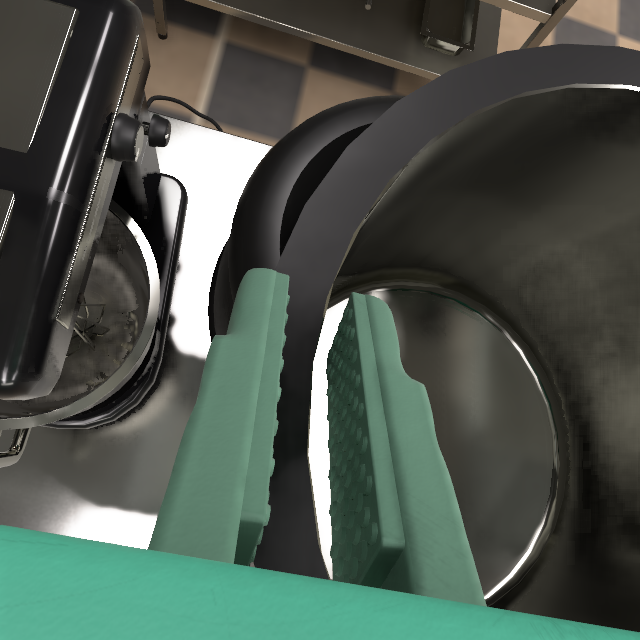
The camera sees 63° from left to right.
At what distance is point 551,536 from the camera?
34.8cm

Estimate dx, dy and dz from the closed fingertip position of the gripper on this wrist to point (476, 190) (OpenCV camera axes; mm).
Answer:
(74, -51, 91)

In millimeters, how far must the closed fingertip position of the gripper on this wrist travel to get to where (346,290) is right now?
214

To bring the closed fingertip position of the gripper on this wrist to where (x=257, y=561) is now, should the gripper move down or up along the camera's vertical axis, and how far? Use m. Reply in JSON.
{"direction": "down", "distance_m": 0.062}

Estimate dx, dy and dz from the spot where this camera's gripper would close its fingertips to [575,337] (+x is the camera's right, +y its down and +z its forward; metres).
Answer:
(0.167, 0.020, 0.187)

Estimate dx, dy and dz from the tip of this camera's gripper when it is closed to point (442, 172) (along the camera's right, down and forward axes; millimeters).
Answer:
(50, -48, 55)

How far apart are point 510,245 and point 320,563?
0.23 meters

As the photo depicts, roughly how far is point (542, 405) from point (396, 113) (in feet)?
0.95

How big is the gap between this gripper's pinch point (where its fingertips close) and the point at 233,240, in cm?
27.1

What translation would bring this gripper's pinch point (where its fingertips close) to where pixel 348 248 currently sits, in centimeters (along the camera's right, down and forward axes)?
(1.0, -1.0, -0.8)

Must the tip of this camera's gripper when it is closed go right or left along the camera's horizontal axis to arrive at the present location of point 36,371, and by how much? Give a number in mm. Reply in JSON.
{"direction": "left", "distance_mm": 174}

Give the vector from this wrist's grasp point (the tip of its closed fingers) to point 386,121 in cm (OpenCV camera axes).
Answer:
(2.2, -4.8, 0.3)

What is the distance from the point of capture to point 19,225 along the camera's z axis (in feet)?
1.05

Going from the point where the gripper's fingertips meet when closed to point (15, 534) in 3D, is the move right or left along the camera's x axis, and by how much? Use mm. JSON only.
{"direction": "left", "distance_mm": 23}

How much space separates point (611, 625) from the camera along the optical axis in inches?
10.22

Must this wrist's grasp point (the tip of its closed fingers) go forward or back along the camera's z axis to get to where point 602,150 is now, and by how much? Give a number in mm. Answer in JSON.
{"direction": "forward", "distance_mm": 62}

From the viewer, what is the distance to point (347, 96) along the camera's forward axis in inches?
70.61

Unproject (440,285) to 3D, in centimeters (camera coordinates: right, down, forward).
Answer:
(8.7, -2.5, 37.4)

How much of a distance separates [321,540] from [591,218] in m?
0.24

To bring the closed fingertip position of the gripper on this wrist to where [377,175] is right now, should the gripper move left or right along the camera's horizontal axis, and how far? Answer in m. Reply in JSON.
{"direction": "right", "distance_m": 0.019}
